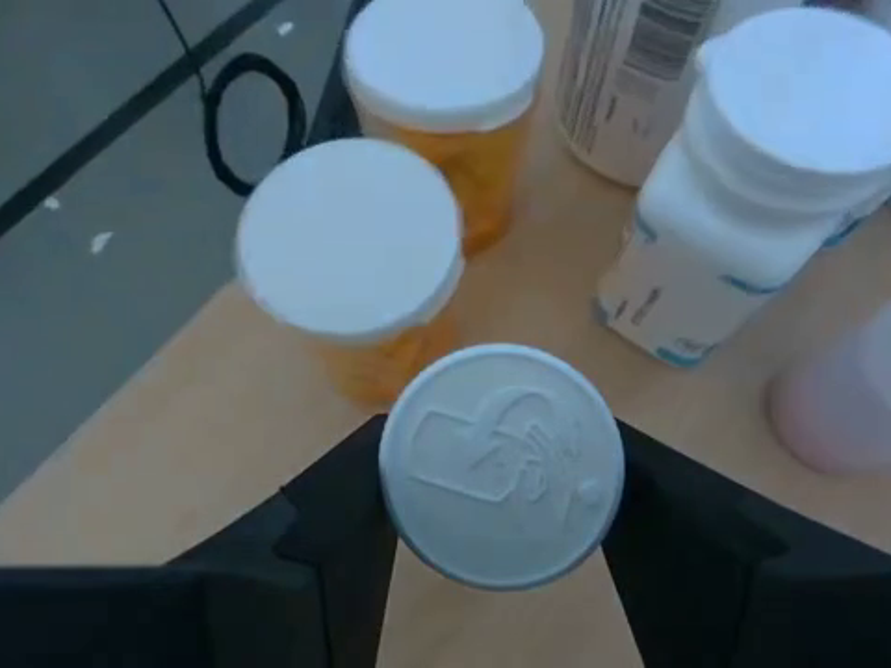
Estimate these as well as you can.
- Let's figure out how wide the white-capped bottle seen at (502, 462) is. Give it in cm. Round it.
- ~3 cm.
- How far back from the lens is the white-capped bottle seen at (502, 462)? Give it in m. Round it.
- ~0.08 m.
